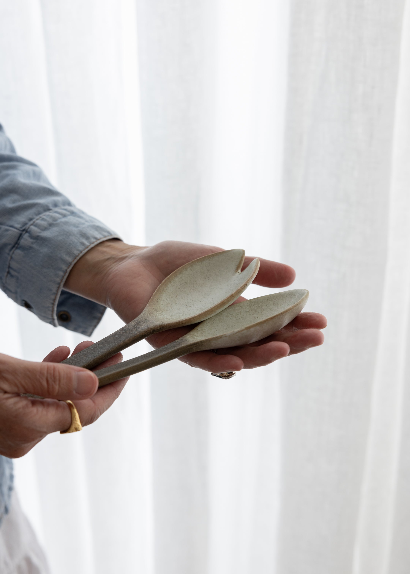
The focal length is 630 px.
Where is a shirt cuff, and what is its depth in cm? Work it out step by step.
Location: (54, 268)
Edge pixels: (51, 324), (60, 207)
Apparent size = √((60 - 51)² + (324 - 207)²) = 117 px
Actual size ≈ 9.7 cm
Depth = focal length × actual size / apparent size = 630 × 9.7 / 117 = 52.2 cm
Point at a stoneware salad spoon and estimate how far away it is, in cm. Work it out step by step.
Location: (220, 332)
Edge pixels: (99, 378), (308, 297)
Apparent size = √((308 - 99)² + (378 - 297)²) = 224 px
Actual size ≈ 15.6 cm
Depth = focal length × actual size / apparent size = 630 × 15.6 / 224 = 43.9 cm
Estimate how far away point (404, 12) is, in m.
0.558
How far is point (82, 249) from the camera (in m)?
0.517
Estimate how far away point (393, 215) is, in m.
0.627
